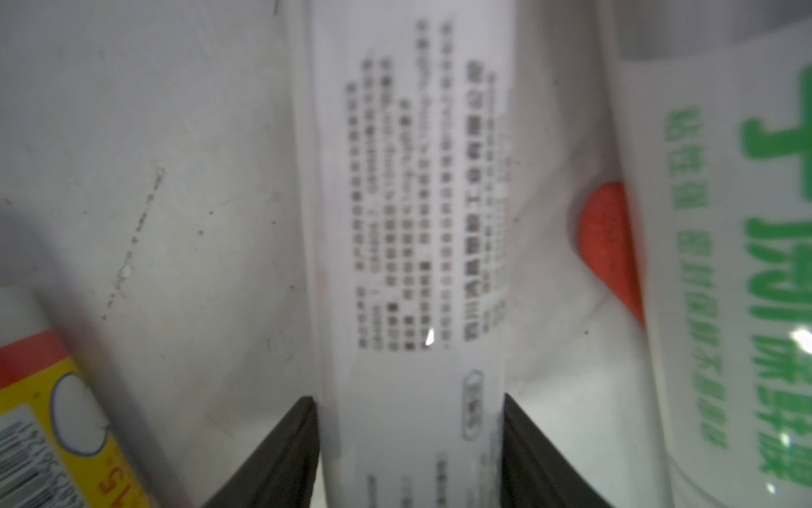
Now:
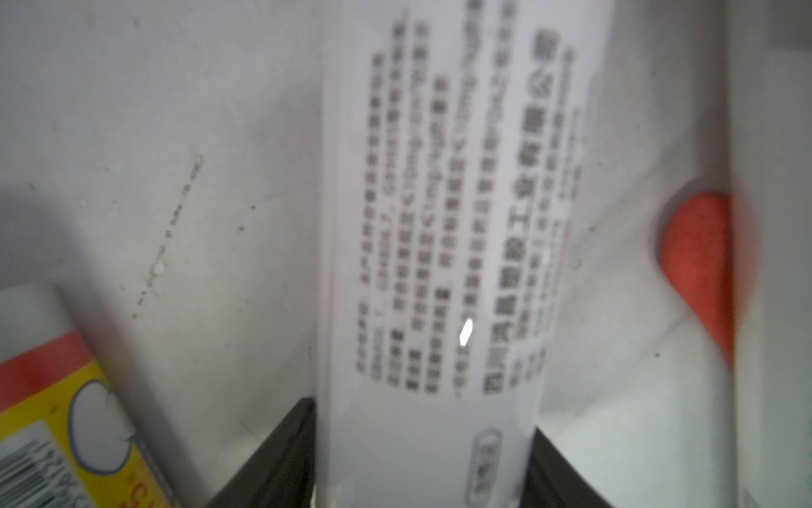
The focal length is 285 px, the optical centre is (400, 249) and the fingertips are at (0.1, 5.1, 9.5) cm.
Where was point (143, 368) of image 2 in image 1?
[115, 365]
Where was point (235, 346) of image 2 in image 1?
[199, 342]
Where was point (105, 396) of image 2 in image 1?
[82, 388]
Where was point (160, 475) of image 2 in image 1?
[134, 464]
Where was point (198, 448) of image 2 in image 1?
[168, 441]
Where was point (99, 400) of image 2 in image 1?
[77, 390]
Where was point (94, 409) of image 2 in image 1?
[73, 398]
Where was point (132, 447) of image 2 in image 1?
[108, 435]
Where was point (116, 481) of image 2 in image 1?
[94, 463]
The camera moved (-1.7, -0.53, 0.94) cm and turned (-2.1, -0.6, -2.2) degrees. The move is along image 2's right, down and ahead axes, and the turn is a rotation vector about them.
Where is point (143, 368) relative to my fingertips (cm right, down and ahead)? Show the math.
In image 1: (115, 365)
Lens distortion: small
Corrected for the turn = (115, 365) rotated by (2.1, 0.6, 2.2) degrees = (121, 341)
Parallax in y = 341 - 368 = -27 px
Pixels from centre = 341 - 249 = 92 px
Depth = (focal length * move down - pixels from centre * move ahead) / parallax = (285 * (-0.53) - 92 * 0.94) / (-27) = (-151.05 - 86.48) / (-27) = -237.53 / (-27) = 8.8 cm
Right of the camera ≈ -8.0 cm
Down from the camera ≈ 3.4 cm
Offset = (right, down, depth) - fingertips = (-8.0, 3.4, 8.8) - (0.1, 5.1, 9.5) = (-8.1, -1.7, -0.7) cm
Between the fingers? no
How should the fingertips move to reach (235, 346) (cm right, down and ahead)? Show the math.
In image 1: (199, 342)
Lens distortion: small
Corrected for the turn = (199, 342) rotated by (2.1, 0.6, 2.2) degrees = (202, 322)
Parallax in x = 202 - 235 = -33 px
Pixels from centre = 202 - 400 = -198 px
Depth = (focal length * move right - pixels from centre * move ahead) / parallax = (285 * (-1.7) - (-198) * 0.94) / (-33) = (-484.5 - (-186.12)) / (-33) = -298.38 / (-33) = 9.0 cm
Right of the camera ≈ -5.2 cm
Down from the camera ≈ 2.9 cm
Offset = (right, down, depth) - fingertips = (-5.2, 2.9, 9.0) - (0.1, 5.1, 9.5) = (-5.3, -2.2, -0.5) cm
Between the fingers? no
